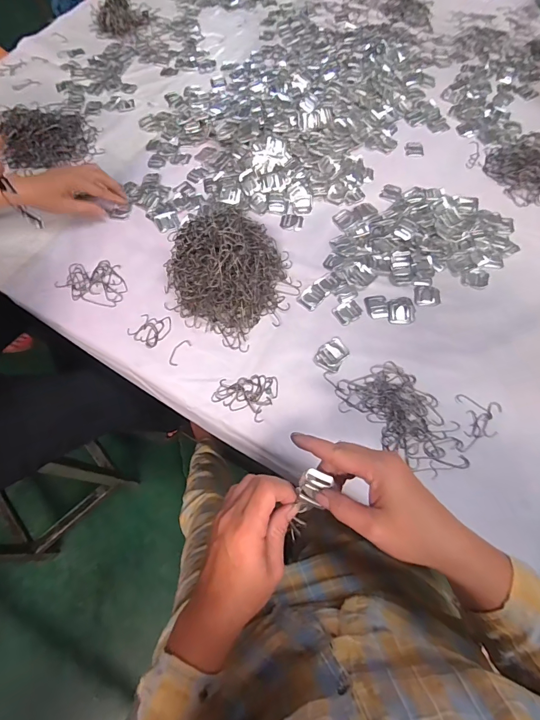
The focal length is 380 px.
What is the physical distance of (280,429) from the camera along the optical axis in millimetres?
466

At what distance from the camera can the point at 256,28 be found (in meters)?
0.808

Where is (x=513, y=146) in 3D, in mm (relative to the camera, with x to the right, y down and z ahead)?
(421, -371, 649)

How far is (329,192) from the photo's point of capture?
2.004ft

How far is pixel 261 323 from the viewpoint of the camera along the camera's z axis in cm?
52.4

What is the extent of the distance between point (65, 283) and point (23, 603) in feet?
3.441

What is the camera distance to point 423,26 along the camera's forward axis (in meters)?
0.802

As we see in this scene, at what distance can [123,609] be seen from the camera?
106.3 centimetres

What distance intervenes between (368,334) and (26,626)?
1.253 m

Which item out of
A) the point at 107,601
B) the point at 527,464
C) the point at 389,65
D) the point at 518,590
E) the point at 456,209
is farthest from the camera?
the point at 107,601

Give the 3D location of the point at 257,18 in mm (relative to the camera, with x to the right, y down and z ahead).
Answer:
(-29, -774, 820)

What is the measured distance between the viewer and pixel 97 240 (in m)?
0.583

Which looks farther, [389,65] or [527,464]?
[389,65]

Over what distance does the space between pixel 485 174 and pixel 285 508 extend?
637 millimetres

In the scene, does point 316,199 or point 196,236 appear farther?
point 316,199

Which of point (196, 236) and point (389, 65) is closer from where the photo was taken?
point (196, 236)

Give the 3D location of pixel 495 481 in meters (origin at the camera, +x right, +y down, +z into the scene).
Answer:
(0.262, 0.140, 0.450)

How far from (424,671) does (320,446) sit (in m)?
0.168

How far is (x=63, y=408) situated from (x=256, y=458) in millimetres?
338

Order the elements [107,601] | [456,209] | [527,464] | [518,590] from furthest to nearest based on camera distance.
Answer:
[107,601] → [456,209] → [527,464] → [518,590]

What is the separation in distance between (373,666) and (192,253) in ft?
1.490

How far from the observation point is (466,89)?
709 millimetres

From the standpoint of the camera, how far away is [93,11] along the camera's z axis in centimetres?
81.0
